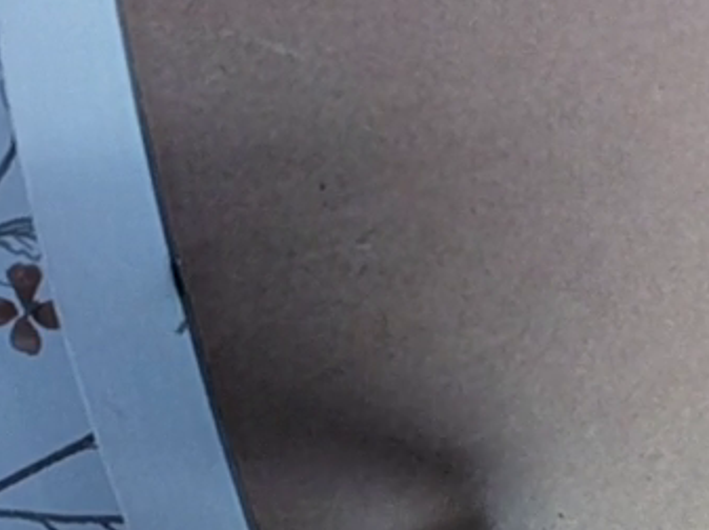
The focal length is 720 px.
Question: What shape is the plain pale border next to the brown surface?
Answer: a long, straight strip

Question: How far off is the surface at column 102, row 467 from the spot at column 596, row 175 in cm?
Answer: 8.9cm.

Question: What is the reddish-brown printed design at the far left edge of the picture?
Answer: a flower

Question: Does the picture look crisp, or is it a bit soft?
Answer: a bit soft and grainy

